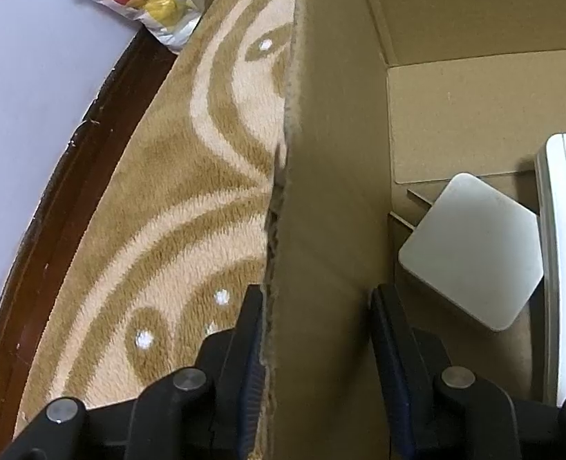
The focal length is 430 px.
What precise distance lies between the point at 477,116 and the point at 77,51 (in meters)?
1.040

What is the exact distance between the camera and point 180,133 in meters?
0.291

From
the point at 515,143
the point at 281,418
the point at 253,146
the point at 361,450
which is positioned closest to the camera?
the point at 281,418

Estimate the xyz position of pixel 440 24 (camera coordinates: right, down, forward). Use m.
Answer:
(0.073, -0.095, 0.172)

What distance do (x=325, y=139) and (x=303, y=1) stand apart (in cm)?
3.8

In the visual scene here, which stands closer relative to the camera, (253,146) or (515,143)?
(515,143)

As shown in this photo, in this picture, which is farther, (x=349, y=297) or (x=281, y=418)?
(x=349, y=297)

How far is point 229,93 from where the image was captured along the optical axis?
0.935 ft

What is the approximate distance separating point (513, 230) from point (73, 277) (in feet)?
0.890

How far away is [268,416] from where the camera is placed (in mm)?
69

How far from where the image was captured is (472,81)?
186 mm

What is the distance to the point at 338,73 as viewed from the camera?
0.119 meters

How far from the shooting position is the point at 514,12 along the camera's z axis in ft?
0.512

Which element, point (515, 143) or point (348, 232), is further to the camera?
point (515, 143)

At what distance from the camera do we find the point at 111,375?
0.226 metres

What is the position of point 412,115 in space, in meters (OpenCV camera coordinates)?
(0.062, -0.055, 0.192)

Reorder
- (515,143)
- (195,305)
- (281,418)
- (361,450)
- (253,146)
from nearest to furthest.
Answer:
(281,418)
(361,450)
(515,143)
(195,305)
(253,146)

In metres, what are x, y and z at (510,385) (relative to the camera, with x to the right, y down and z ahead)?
(0.082, 0.060, 0.135)

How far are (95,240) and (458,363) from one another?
0.794 feet

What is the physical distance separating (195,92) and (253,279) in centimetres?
16.4

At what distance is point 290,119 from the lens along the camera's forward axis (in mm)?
88

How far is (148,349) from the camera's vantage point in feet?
0.734

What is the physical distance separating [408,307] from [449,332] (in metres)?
0.019
